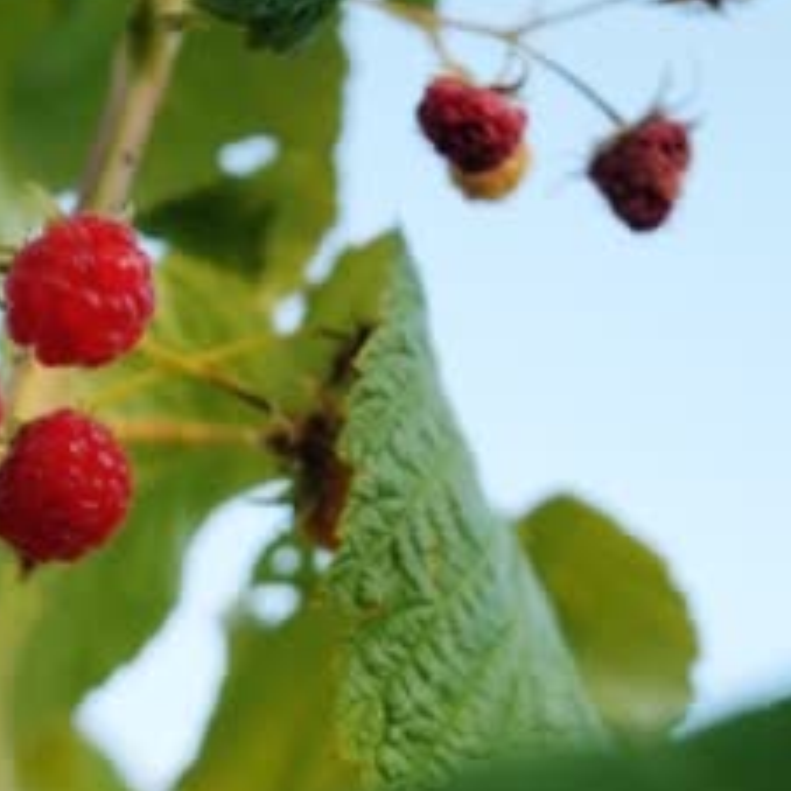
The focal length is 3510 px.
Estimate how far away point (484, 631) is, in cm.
38.4
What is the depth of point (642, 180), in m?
0.462
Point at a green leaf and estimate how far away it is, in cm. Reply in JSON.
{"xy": [428, 561], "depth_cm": 37.8}
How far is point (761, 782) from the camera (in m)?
0.219
